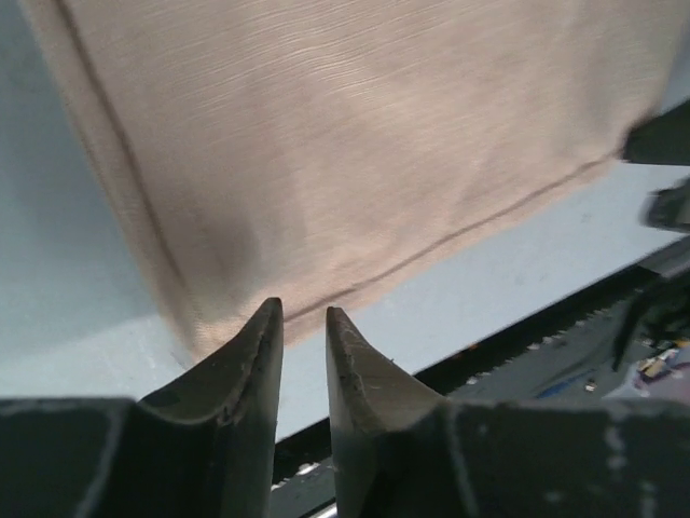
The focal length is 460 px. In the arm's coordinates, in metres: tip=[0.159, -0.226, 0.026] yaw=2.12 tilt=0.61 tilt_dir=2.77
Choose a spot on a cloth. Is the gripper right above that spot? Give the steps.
Cloth: pixel (321, 137)
Going straight down, the gripper lands at: (272, 285)
Gap right in the picture ≈ 0.018 m
Gap up in the picture ≈ 0.051 m
Picture right, in the arm's axes = (cos(yaw), sin(yaw)) = (cos(2.12), sin(2.12)) = (-0.522, 0.853)
Picture up, in the arm's axes = (-sin(yaw), cos(yaw)) = (-0.853, -0.522)
Move = gap right · picture right + gap up · picture up = 0.018 · (-0.522, 0.853) + 0.051 · (-0.853, -0.522) = (-0.053, -0.011) m
Target = tip + move = (0.159, -0.226) + (-0.053, -0.011) = (0.106, -0.237) m
Distance to move = √((-0.053)² + (-0.011)²) = 0.054 m
Lined up (within 0.02 m)? 0.054 ≥ 0.02, so no
